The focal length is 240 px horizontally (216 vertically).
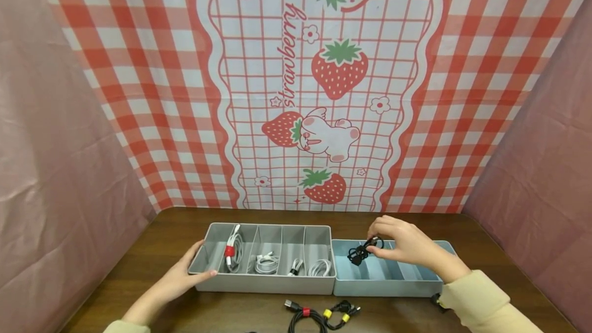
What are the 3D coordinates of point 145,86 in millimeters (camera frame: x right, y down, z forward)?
(-340, -199, 547)

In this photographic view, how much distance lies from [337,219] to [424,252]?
373 mm

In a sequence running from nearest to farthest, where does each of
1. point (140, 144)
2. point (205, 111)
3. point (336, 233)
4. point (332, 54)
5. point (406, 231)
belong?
1. point (406, 231)
2. point (332, 54)
3. point (205, 111)
4. point (140, 144)
5. point (336, 233)

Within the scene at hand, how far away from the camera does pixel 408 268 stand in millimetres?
576

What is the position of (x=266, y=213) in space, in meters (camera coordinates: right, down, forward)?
(-0.096, 0.173, 0.789)

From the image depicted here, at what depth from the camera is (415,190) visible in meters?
0.722

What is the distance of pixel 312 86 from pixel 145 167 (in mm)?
507

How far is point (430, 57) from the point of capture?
0.503 m

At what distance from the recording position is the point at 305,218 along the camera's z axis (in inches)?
30.07

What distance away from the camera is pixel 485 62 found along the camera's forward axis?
527 millimetres

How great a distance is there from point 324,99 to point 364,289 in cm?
48.1

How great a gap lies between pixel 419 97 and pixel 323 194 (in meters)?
0.388

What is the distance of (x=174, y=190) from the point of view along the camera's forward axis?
0.743 meters

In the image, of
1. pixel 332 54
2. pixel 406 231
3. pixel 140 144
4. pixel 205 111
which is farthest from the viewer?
pixel 140 144

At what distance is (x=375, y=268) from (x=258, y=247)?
0.983 ft

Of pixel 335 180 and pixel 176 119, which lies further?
pixel 335 180

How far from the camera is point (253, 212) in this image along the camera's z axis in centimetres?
80.3

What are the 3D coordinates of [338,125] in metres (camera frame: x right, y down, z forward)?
(0.107, -0.116, 0.611)

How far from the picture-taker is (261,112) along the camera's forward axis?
1.879ft

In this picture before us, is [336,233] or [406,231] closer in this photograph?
[406,231]

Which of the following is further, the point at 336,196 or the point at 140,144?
the point at 336,196

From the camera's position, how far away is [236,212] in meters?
0.808

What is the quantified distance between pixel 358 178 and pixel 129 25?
25.74 inches
